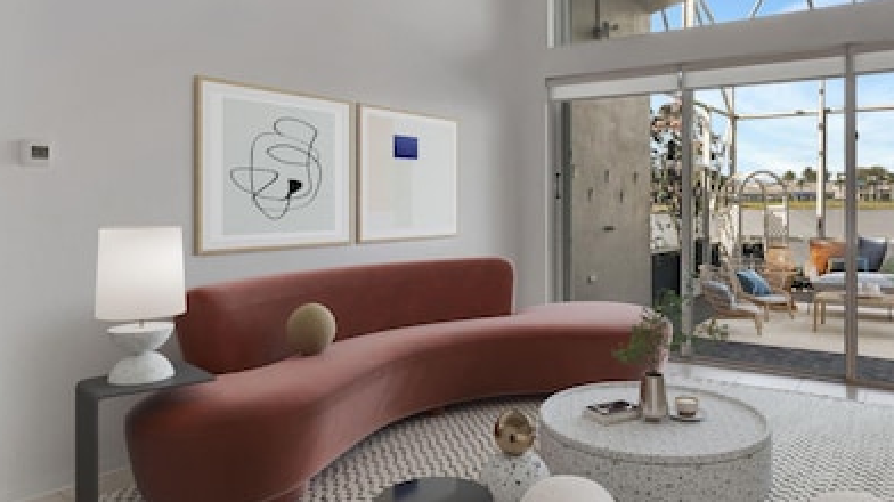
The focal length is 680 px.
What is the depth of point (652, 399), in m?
3.160
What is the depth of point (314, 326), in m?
3.670
